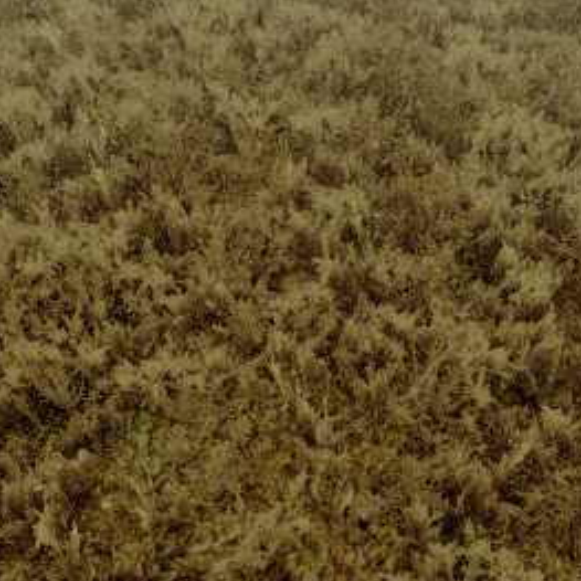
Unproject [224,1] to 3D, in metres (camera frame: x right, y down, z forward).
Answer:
(-0.63, -2.79, 6.56)

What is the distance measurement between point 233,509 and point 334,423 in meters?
0.70

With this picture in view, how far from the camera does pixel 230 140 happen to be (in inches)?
234

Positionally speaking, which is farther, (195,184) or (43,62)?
(43,62)

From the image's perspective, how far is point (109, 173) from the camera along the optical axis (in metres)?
5.05

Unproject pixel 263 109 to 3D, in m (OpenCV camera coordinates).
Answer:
(-0.20, -1.45, 5.49)

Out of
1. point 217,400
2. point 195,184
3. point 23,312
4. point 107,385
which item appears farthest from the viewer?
point 195,184

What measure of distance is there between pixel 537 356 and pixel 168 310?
2327 mm

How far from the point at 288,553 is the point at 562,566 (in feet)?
4.45

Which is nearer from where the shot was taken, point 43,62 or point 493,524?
point 493,524

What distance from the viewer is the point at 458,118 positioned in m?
5.58

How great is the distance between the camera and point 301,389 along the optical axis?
4.01 meters

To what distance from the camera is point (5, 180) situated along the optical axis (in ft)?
17.5

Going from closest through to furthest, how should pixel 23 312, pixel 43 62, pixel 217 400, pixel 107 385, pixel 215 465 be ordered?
pixel 215 465 → pixel 107 385 → pixel 217 400 → pixel 23 312 → pixel 43 62

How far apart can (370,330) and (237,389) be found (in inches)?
34.4

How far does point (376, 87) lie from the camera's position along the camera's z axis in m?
5.93

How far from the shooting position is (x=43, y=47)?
671 centimetres

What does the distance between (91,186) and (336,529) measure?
3007 millimetres

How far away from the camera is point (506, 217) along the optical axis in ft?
16.2

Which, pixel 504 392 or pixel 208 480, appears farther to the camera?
pixel 504 392

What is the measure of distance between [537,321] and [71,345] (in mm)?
2902

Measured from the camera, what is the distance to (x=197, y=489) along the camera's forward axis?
11.2 feet

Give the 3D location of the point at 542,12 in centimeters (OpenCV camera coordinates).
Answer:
(254, -281, 680)
